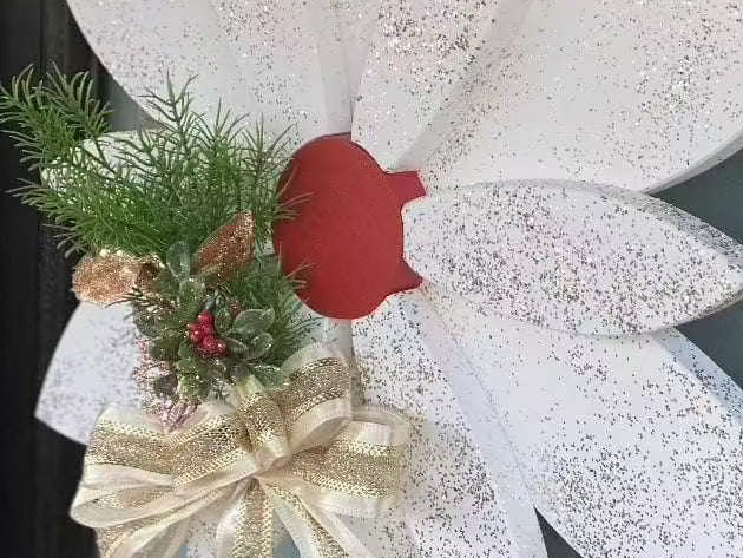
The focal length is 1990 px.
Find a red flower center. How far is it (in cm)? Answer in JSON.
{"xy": [344, 228], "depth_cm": 93.0}
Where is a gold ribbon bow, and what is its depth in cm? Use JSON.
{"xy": [313, 504], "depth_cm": 91.4}
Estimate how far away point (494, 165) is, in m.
0.891
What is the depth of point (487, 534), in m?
0.893
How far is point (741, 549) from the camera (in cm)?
83.6
